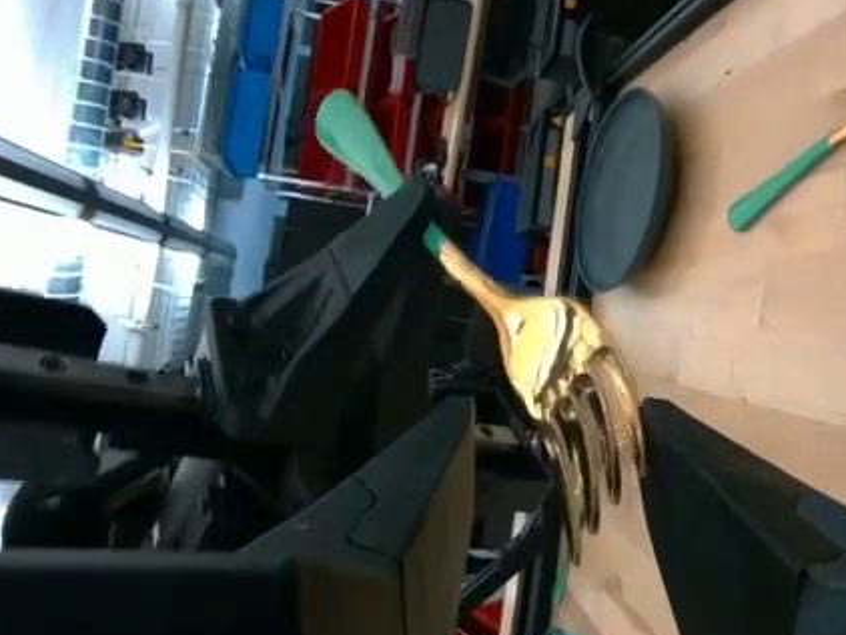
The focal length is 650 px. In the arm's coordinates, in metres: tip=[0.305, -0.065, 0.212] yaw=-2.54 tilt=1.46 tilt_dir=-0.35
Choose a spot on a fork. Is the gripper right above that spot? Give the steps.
Fork: at (558, 395)
Going straight down, the gripper lands at: (589, 421)
Gap right in the image ≈ 0.001 m
Gap up in the image ≈ 0.004 m
Image right, in the arm's axes = (cos(yaw), sin(yaw)) = (cos(-2.54), sin(-2.54)) = (-0.824, -0.566)
Image up, in the arm's axes = (-sin(yaw), cos(yaw)) = (0.566, -0.824)
Move = gap right × image right + gap up × image up = 0.001 × (-0.824, -0.566) + 0.004 × (0.566, -0.824) = (0.001, -0.004) m
New position = tip + move = (0.305, -0.065) + (0.001, -0.004) = (0.306, -0.069) m
Length of the move = √(0.001² + (-0.004)²) = 0.004 m
Lined up (within 0.02 m)? 0.004 < 0.02, so yes
